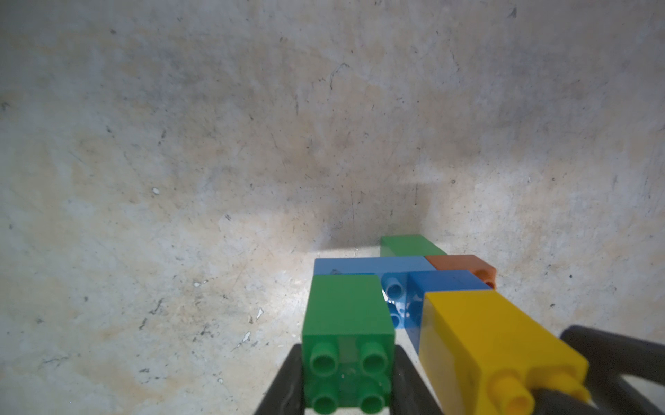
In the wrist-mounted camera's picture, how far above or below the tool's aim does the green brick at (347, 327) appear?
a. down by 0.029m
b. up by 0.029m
b
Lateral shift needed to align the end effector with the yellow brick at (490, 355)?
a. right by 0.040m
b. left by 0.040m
a
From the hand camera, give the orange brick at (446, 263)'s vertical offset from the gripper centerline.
up by 0.019m
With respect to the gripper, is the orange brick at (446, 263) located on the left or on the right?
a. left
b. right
b
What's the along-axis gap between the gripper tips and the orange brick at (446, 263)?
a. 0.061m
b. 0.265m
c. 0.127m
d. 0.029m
d
